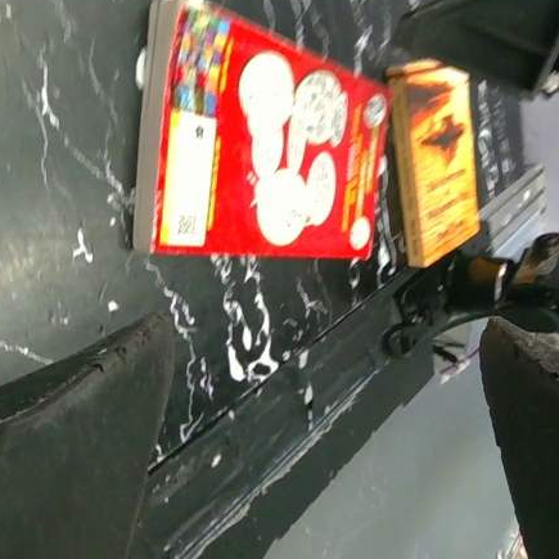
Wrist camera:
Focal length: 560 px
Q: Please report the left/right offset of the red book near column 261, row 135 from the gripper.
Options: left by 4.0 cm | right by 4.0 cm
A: left by 4.0 cm
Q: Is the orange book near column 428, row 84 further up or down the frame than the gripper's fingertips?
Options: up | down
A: up
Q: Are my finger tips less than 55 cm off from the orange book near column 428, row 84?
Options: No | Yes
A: Yes
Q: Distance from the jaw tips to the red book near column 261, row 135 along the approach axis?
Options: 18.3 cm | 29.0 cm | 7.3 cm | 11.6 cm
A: 18.3 cm
